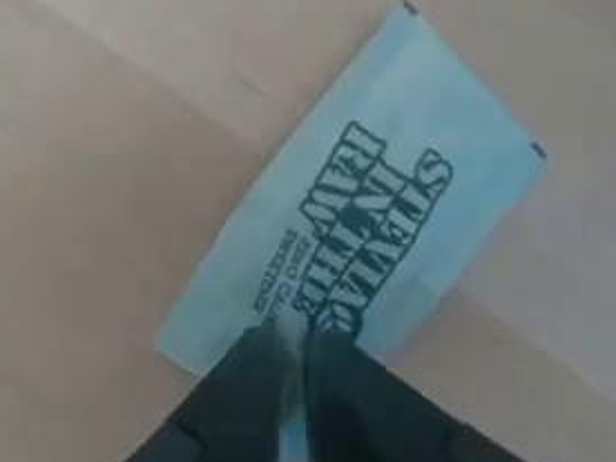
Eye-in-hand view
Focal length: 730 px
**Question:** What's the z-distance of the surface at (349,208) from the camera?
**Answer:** approximately 106 millimeters

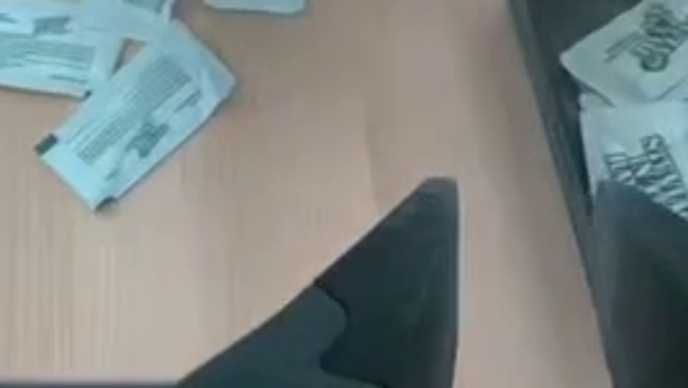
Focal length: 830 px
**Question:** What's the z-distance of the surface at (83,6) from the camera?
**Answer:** approximately 300 millimeters

